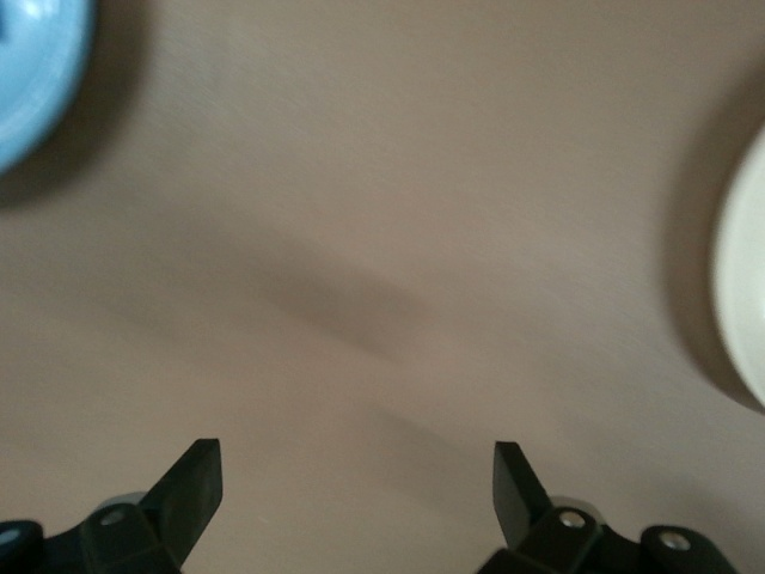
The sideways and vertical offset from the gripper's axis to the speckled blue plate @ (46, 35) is 14 cm left and 17 cm up.
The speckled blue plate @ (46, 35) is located 22 cm from the end effector's fingertips.
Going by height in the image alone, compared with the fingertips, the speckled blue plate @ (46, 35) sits higher.
